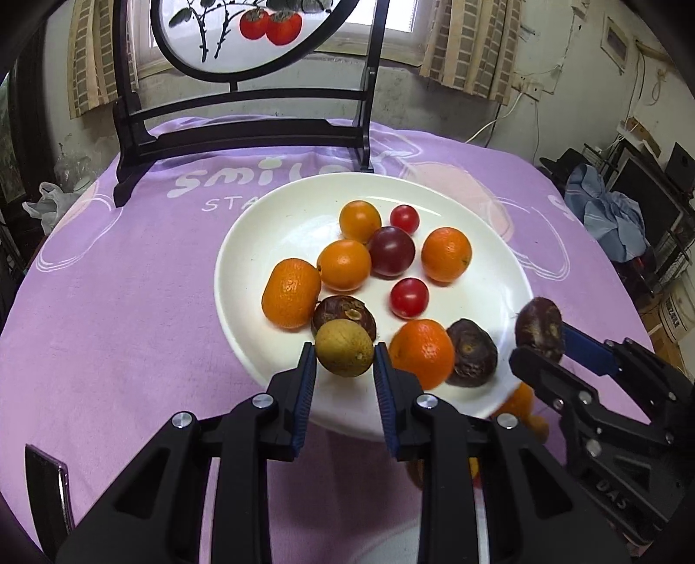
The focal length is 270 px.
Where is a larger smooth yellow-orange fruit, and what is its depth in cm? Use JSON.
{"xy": [290, 294], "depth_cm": 15.5}
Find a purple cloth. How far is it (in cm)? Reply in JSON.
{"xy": [126, 326], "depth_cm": 16.4}
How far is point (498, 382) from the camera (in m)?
0.147
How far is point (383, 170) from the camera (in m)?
0.343
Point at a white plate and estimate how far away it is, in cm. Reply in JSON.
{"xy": [293, 220], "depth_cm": 24.2}
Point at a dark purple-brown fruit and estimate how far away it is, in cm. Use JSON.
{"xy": [476, 351], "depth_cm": 15.6}
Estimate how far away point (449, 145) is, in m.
0.414
